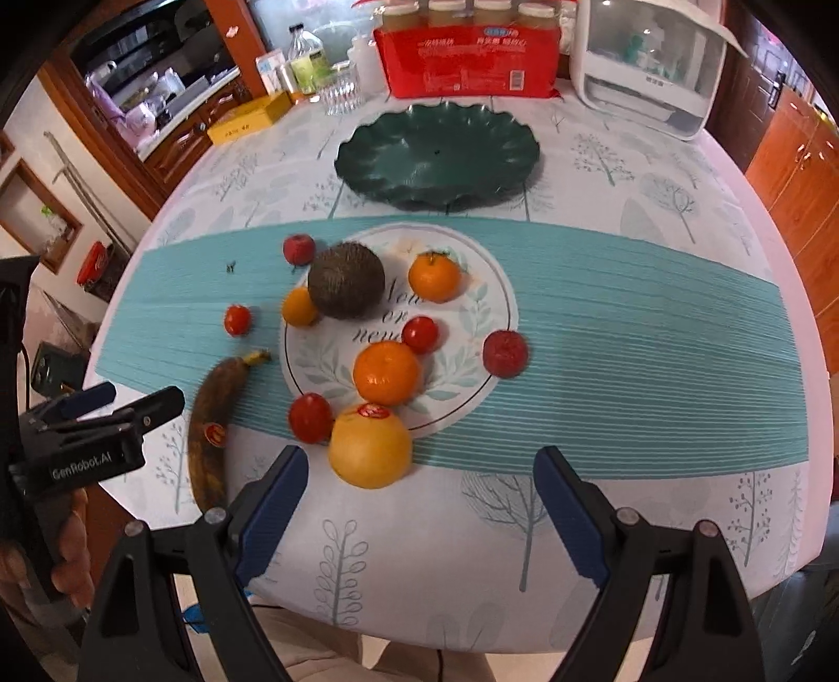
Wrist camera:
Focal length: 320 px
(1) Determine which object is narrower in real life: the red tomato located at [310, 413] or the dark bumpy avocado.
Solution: red tomato
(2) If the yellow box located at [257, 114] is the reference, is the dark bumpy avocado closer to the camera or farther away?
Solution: closer
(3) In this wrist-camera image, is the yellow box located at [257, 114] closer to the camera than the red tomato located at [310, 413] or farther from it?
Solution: farther
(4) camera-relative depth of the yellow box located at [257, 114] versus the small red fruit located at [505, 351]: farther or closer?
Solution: farther
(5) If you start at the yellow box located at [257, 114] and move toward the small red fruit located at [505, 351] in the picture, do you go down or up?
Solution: down
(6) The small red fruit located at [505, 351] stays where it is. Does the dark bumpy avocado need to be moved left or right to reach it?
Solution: right
